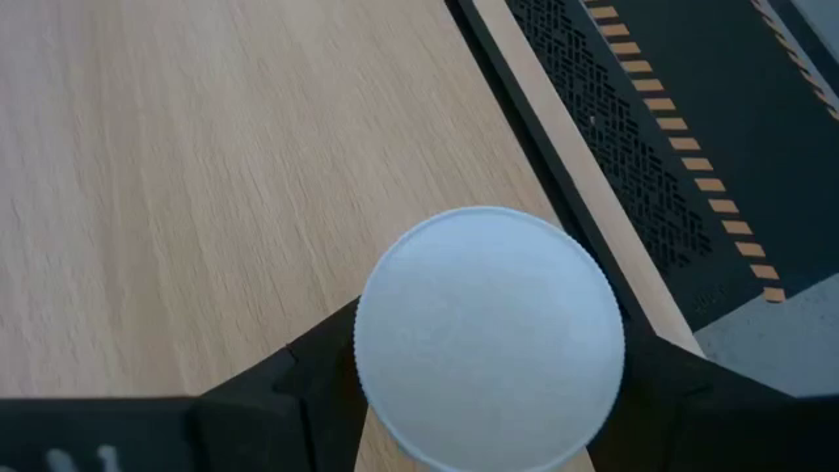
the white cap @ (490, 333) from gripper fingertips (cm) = 4
